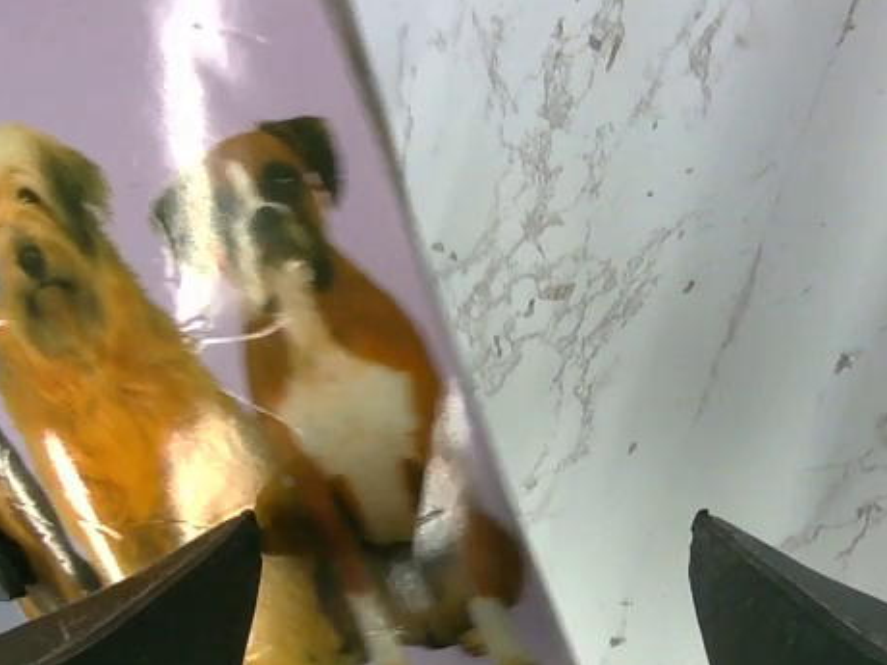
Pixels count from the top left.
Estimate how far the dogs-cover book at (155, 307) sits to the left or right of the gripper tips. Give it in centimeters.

6.1 cm left

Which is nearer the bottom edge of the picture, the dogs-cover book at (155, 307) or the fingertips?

the fingertips

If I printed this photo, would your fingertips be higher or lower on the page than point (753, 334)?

lower

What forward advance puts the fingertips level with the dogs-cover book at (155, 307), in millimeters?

31 mm

